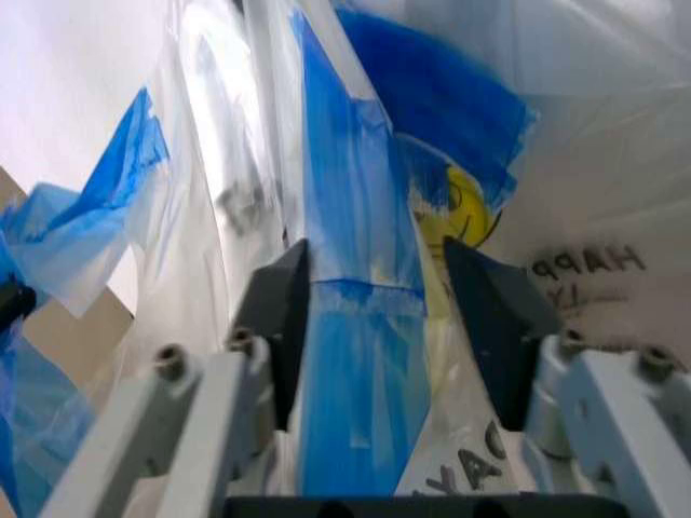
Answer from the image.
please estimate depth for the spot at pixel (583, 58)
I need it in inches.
about 6.0 in
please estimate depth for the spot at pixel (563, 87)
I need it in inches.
about 6.4 in
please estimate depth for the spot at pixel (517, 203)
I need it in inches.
about 8.1 in
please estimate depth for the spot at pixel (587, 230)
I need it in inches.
about 7.6 in
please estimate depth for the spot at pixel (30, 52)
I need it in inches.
about 18.1 in
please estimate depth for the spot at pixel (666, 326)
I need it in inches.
about 7.6 in
